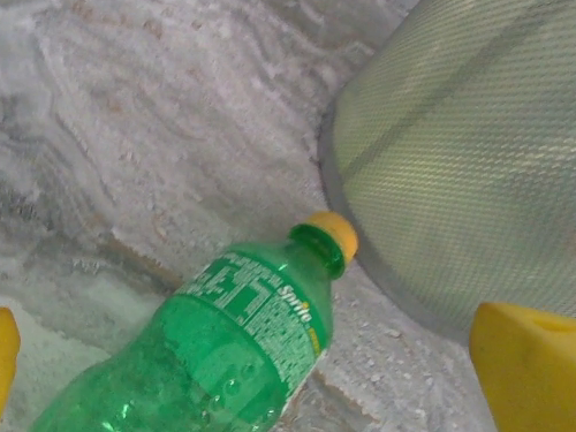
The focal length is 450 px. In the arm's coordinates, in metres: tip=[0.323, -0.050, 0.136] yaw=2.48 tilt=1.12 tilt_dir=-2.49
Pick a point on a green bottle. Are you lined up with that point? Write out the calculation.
Green bottle: at (229, 345)
Spot straight below the gripper: (142, 382)
Error right in the picture ≈ 0.026 m
Error up in the picture ≈ 0.012 m
Picture right, in the arm's axes = (cos(yaw), sin(yaw)) = (cos(2.48), sin(2.48)) = (-0.789, 0.614)
Picture up, in the arm's axes = (-sin(yaw), cos(yaw)) = (-0.614, -0.789)
Move = error right × picture right + error up × picture up = 0.026 × (-0.789, 0.614) + 0.012 × (-0.614, -0.789) = (-0.028, 0.006) m
Goal = tip + move = (0.323, -0.050) + (-0.028, 0.006) = (0.295, -0.044) m
Length of the move = √((-0.028)² + 0.006²) = 0.029 m
Lined up (within 0.02 m)? 0.029 ≥ 0.02, so no
